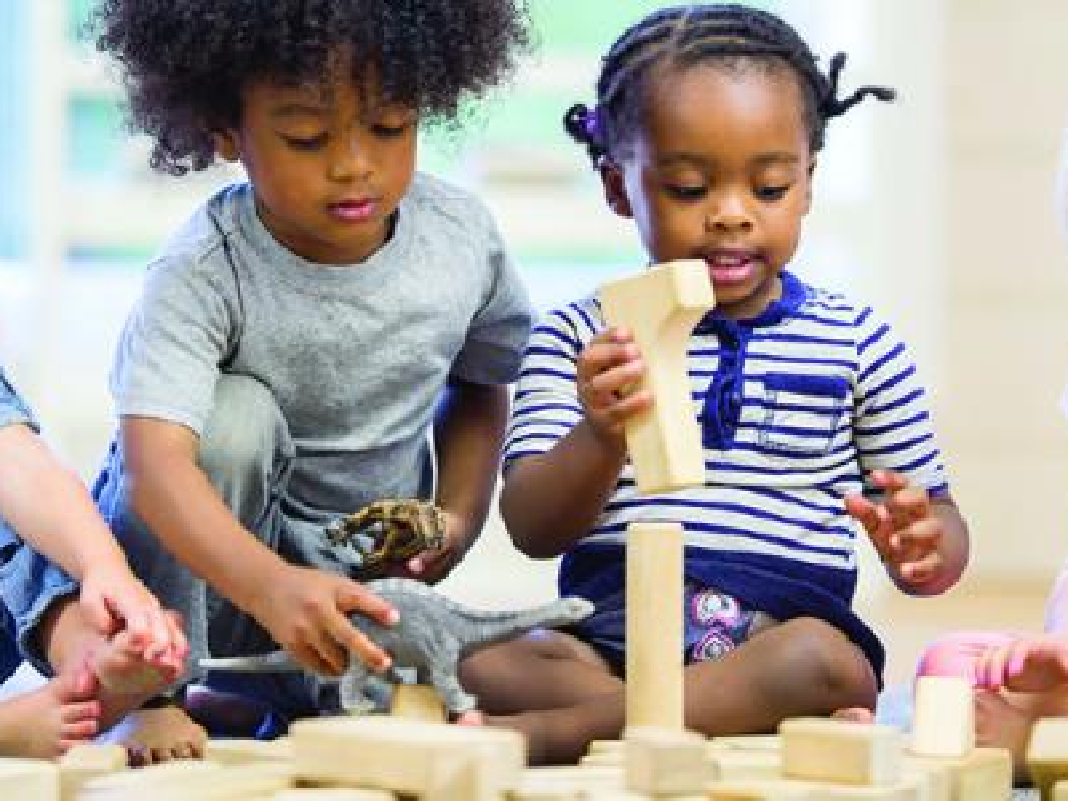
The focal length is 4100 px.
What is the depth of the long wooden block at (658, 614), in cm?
201.7
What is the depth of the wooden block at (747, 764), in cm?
205.2
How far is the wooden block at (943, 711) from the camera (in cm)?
210.7
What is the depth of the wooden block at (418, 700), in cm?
219.1
